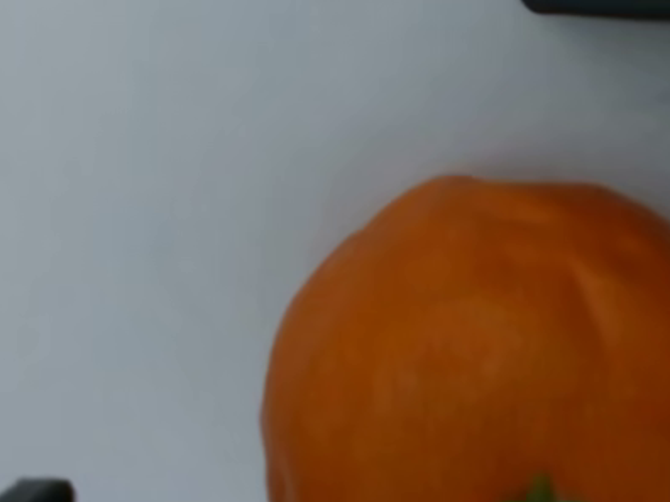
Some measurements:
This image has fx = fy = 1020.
Query: Given 8 cm, is the point at (x=230, y=58) nearer the camera than that?
Result: no
Query: Estimate depth: the orange located at (x=520, y=411). Answer in cm. Leave out the unit.
Result: 12.7
Query: the point at (x=374, y=467) vs the point at (x=229, y=115), which is further away
Result: point at (x=229, y=115)
Query: Distance of the point at (x=364, y=413) from the lens? Answer in cm. Leave out the unit.
Result: 13.3
Query: At what distance from the camera does the point at (x=71, y=501) appear? Answer in cm. Leave out the unit.
Result: 11.5
Query: Estimate how far the point at (x=364, y=413) lies from the orange located at (x=520, y=411) in the physical scene. Answer in cm. Leave out the unit.
Result: 2.0
